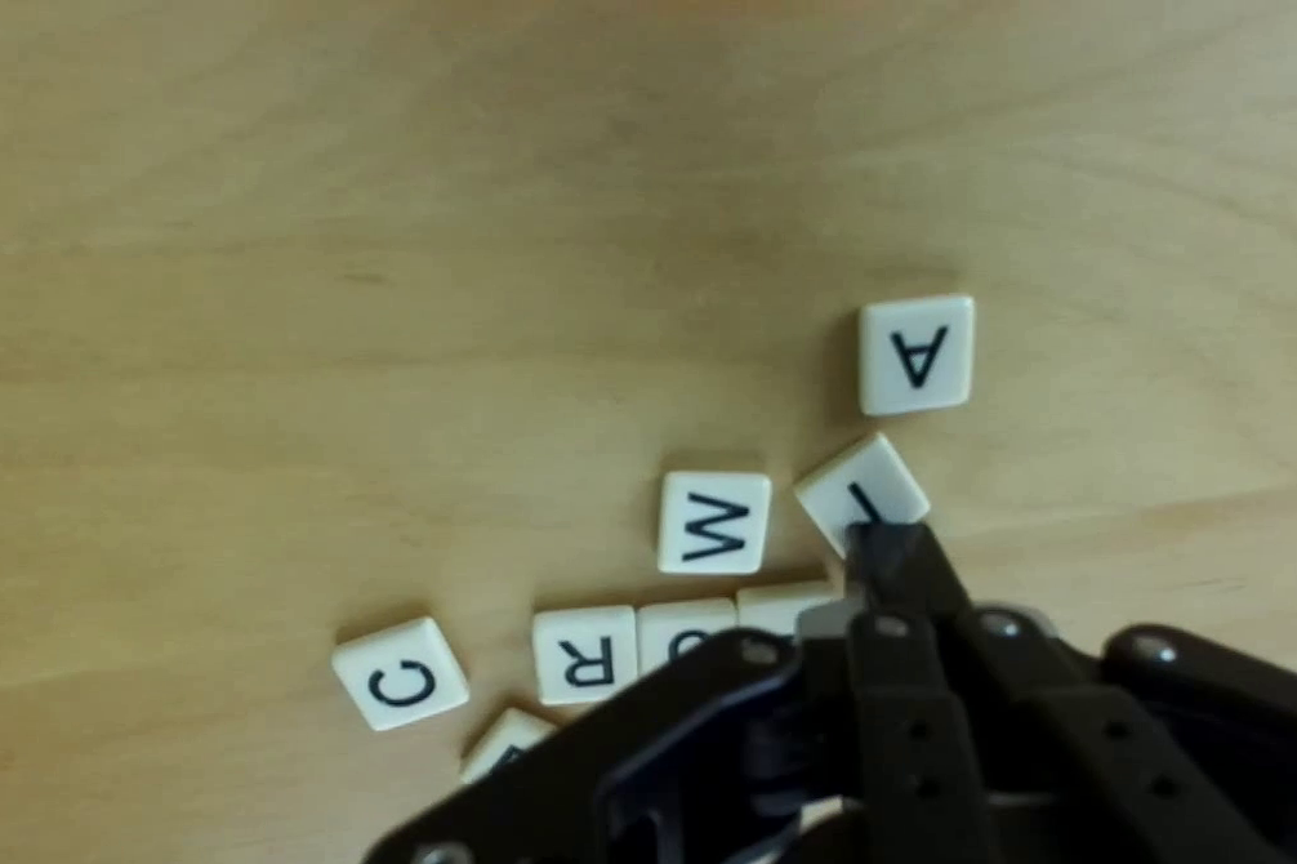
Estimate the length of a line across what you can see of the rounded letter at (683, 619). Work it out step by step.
Real size ~ 1.8 cm
Edge pixels: (639, 643), (727, 597)
Size in pixels = sqrt((727 - 639)**2 + (643 - 597)**2) = 99 px
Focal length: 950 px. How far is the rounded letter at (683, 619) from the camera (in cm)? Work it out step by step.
Depth = focal length * real size / size in pixels = 950 * 1.8 / 99 = 17.3 cm
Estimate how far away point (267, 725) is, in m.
0.173
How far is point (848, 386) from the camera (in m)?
0.161
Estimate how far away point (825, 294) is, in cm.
15.2
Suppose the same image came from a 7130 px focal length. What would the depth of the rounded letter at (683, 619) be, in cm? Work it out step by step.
Depth = focal length * real size / size in pixels = 7130 * 1.8 / 99 = 129.6 cm
